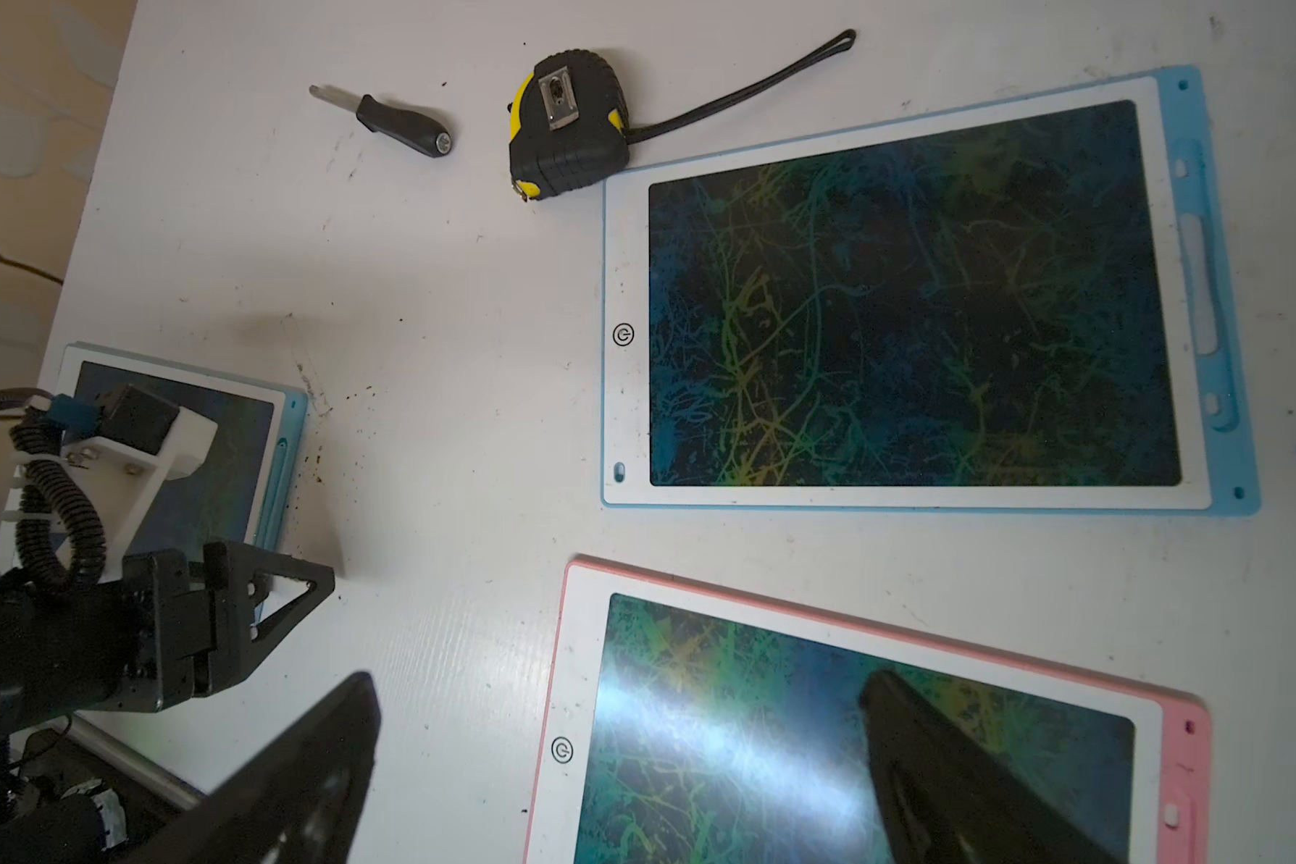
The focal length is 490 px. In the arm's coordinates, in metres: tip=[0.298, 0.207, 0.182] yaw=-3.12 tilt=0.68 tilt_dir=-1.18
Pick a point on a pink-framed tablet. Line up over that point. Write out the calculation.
Pink-framed tablet: at (703, 755)
Spot straight below the gripper: (701, 586)
Gap right in the image ≈ -0.001 m
Gap up in the image ≈ -0.077 m
Image right, in the arm's axes = (cos(yaw), sin(yaw)) = (cos(-3.12), sin(-3.12)) = (-1.000, -0.022)
Image up, in the arm's axes = (-sin(yaw), cos(yaw)) = (0.022, -1.000)
Move = gap right × image right + gap up × image up = -0.001 × (-1.000, -0.022) + (-0.077) × (0.022, -1.000) = (-0.001, 0.077) m
Target = tip + move = (0.298, 0.207) + (-0.001, 0.077) = (0.297, 0.284) m
Length of the move = √((-0.001)² + 0.077²) = 0.077 m
Lined up to begin with (within 0.02 m)? 0.077 ≥ 0.02, so no
